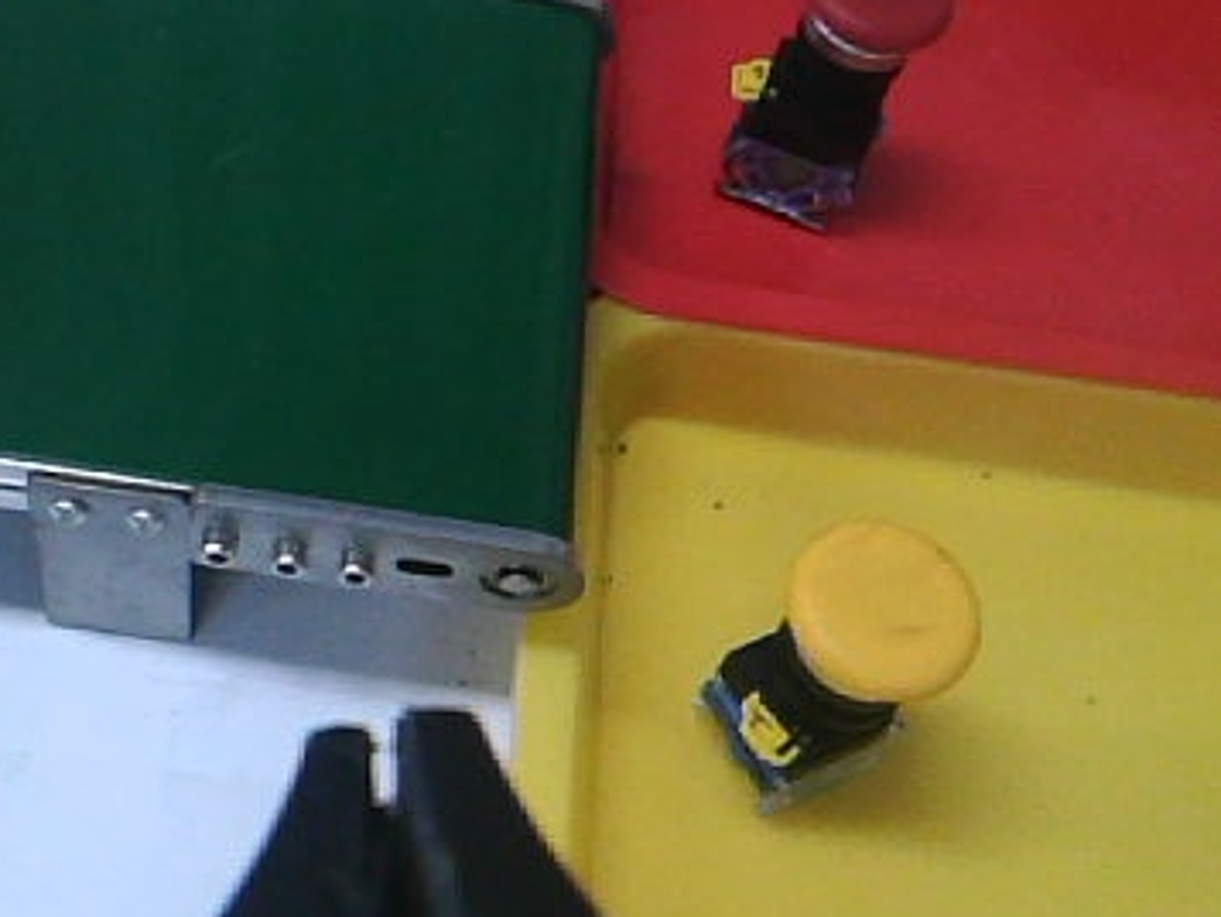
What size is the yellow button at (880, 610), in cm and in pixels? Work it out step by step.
Physical size ≈ 3.7 cm
Opposite edges: (788, 610), (976, 610)
Size in the image = 976 - 788 = 188 px
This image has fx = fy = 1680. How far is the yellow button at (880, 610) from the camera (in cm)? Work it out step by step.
Distance from the camera = focal length × physical size / size in the image = 1680 × 3.7 / 188 = 33.1 cm
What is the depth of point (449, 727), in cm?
11.2
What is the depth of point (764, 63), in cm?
45.2
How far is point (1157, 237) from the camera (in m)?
0.482
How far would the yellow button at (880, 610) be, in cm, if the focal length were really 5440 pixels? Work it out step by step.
Distance from the camera = focal length × physical size / size in the image = 5440 × 3.7 / 188 = 107.1 cm
